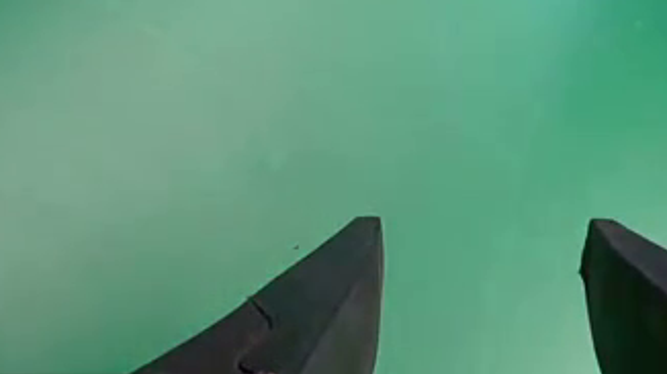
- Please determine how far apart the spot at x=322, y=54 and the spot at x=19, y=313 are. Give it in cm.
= 10.4
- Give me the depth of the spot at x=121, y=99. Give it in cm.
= 17.0
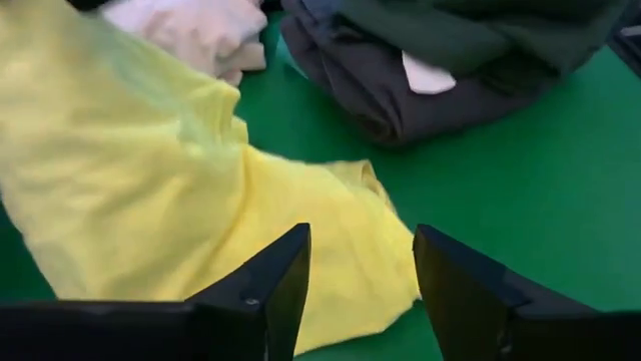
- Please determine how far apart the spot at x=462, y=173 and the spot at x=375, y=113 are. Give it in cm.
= 8.6
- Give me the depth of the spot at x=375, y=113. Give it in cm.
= 25.3
